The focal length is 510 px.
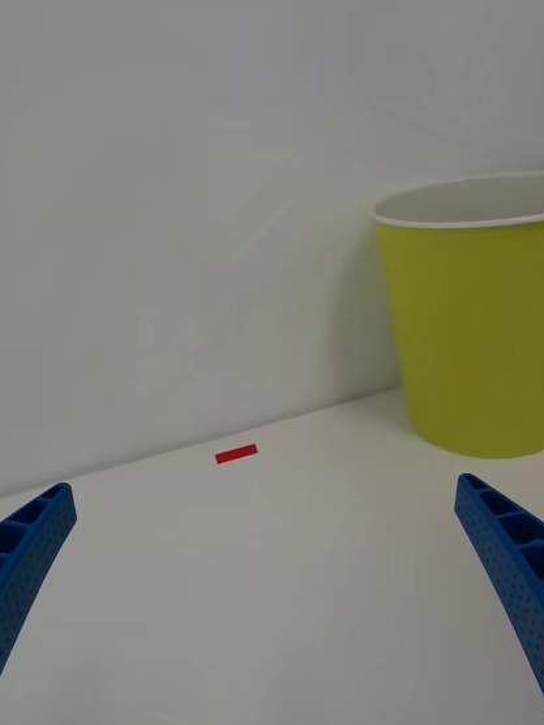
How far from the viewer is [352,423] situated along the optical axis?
586 millimetres

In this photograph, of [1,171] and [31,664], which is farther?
[1,171]

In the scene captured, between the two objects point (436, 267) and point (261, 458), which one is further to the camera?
point (261, 458)

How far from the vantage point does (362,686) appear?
0.326 metres

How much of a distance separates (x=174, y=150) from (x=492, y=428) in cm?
38.7

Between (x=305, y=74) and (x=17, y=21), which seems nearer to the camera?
(x=17, y=21)

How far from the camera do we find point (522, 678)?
1.025ft

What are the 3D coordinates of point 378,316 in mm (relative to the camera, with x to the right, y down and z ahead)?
(121, -53, 579)

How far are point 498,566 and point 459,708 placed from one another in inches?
9.85

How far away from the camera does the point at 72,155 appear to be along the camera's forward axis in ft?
1.465

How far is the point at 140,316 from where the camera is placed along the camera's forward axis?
0.521 m

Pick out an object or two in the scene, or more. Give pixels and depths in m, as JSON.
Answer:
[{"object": "green bin", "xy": [487, 321], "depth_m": 0.418}]

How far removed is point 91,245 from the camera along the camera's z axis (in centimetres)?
48.2

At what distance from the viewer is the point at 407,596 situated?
377 mm

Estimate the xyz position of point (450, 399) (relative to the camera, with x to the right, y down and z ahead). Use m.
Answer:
(0.165, 0.034, 0.474)

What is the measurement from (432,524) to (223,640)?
19.1 centimetres

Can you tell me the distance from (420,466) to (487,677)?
0.206 m

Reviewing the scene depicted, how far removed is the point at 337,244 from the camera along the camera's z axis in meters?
0.534
